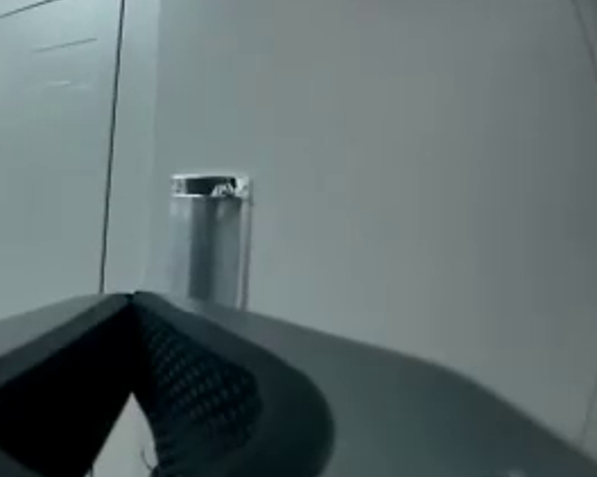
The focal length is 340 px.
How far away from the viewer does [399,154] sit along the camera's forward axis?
18.0 centimetres

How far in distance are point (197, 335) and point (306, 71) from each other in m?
0.148

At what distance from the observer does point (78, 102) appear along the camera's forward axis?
177mm

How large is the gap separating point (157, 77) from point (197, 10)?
5.1 cm

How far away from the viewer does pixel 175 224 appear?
0.184 m

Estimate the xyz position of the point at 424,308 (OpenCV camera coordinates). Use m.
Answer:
(0.062, 0.035, 0.186)

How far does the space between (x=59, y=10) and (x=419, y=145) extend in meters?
0.260

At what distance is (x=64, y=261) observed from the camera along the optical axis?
187mm

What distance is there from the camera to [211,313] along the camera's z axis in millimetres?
98

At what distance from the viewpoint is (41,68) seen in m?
0.175

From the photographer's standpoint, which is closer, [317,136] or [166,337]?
[166,337]

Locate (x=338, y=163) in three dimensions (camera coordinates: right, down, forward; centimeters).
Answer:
(2.1, -3.6, 18.0)

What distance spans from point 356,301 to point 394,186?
0.058m

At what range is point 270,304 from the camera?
0.186m

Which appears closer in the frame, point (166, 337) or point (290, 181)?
point (166, 337)

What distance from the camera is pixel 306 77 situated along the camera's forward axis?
176mm

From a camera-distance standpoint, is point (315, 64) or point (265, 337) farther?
point (315, 64)

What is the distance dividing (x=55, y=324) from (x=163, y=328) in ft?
0.094

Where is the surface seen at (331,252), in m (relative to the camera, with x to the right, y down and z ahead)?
(0.016, 0.007, 0.184)

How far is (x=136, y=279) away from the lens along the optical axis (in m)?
0.187

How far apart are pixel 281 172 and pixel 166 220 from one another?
0.068 m
